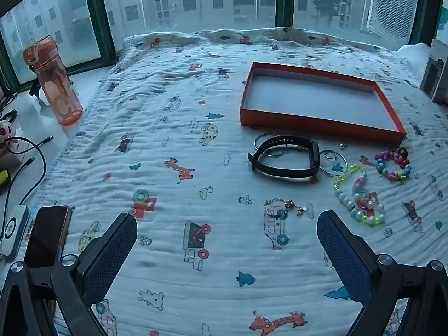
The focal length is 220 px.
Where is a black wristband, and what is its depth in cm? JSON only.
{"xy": [311, 145], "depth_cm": 29.3}
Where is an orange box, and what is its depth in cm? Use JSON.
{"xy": [293, 97], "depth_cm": 40.7}
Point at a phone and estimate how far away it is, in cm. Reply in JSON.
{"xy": [49, 228], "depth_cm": 21.5}
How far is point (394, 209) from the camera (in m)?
0.222
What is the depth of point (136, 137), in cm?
34.6
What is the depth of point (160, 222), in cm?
23.7
